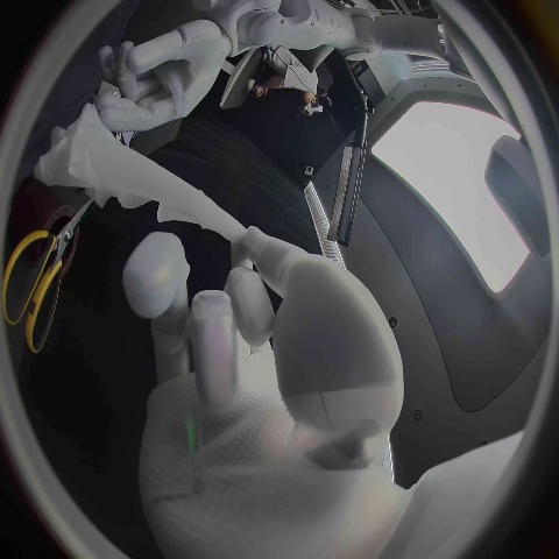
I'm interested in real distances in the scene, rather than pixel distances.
### I'm wondering how far point (341,212) is from point (412,328). Answer in a sentence.
As the crow flies, point (412,328) to point (341,212) is 104 cm.

### How far are point (359,255) and point (376,172) from each other? Answer in a sentence.
The actual distance between point (359,255) and point (376,172) is close to 92 cm.

### I'm checking: point (376,172) further than 400 cm from the camera?
no

### What depth does the camera see point (359,255) at? Answer in a sentence.
Along the camera's viewing axis, point (359,255) is 161 cm out.

### Point (408,239): more than 200 cm from the lens or not?
no

### Compared with point (412,328), is point (315,162) closer to the camera?
no

